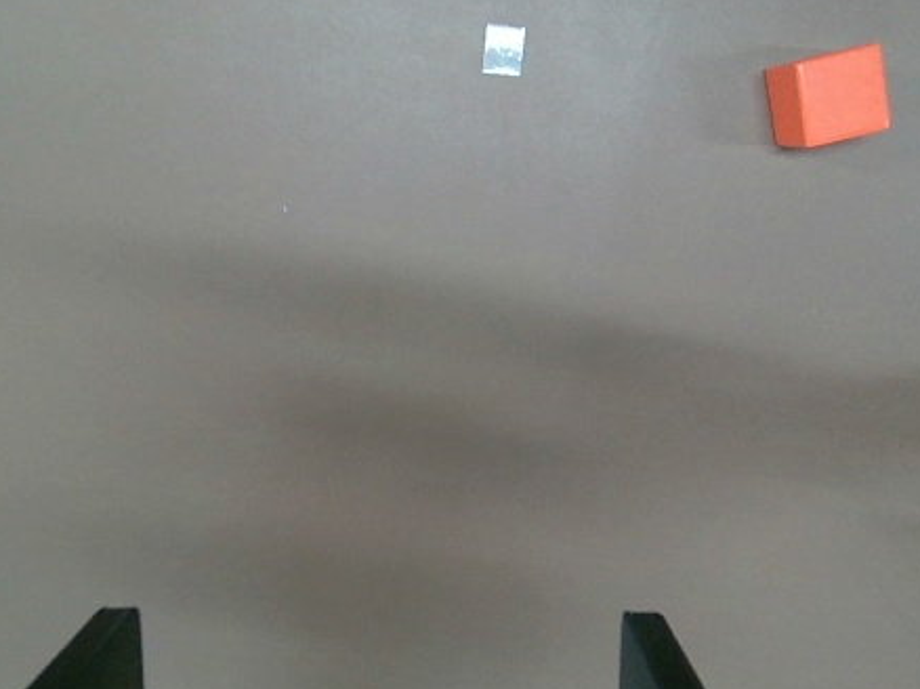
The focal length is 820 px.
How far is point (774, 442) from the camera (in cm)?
56.2
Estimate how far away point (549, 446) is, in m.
0.567
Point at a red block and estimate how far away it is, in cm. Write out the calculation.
Location: (828, 97)
Endpoints: (819, 55), (839, 139)
Span in pixels = √((839 - 819)² + (139 - 55)²) = 86 px
Actual span ≈ 4.9 cm
Depth = focal length × actual span / span in pixels = 820 × 4.9 / 86 = 46.7 cm
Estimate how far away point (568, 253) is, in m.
0.535
